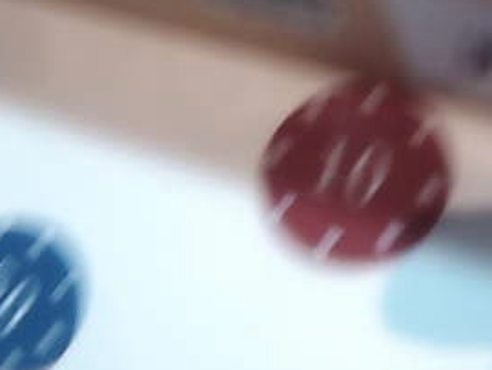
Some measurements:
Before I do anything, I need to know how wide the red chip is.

about 3.6 cm

